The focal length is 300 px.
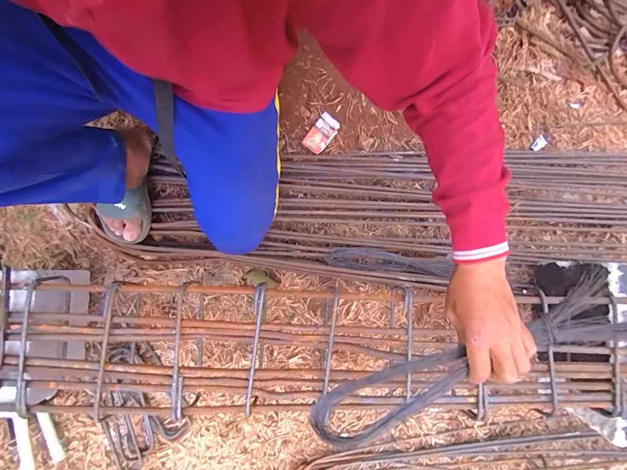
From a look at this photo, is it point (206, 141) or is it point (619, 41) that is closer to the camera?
point (206, 141)

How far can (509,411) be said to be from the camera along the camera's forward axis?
2.480 feet

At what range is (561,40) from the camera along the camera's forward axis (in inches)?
40.51

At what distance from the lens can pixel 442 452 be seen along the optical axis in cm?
74.4

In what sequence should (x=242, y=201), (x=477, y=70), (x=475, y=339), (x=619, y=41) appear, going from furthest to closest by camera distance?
(x=619, y=41)
(x=242, y=201)
(x=475, y=339)
(x=477, y=70)

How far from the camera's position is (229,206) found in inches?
22.38

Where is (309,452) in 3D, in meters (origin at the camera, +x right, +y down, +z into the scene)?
(-0.009, 0.525, 0.733)

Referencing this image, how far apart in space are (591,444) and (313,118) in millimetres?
1115

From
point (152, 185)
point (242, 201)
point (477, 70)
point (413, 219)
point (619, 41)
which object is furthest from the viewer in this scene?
point (619, 41)

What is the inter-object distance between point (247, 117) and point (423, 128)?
0.967 ft

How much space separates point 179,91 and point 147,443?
764mm

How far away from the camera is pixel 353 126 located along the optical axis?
2.758 feet

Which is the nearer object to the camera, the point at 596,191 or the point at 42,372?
the point at 42,372

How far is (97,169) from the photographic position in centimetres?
51.7

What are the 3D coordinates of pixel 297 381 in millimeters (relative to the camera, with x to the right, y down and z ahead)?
(-29, 269, 558)

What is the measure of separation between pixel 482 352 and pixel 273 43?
1.291 ft

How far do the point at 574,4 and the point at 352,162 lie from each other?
97.3cm

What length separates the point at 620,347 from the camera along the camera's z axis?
584mm

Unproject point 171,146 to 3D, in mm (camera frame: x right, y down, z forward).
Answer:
(-231, -144, 492)

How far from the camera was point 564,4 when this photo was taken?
1007 mm

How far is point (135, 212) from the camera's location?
0.67 m

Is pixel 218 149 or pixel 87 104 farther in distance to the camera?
pixel 218 149

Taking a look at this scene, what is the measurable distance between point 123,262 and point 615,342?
1092mm
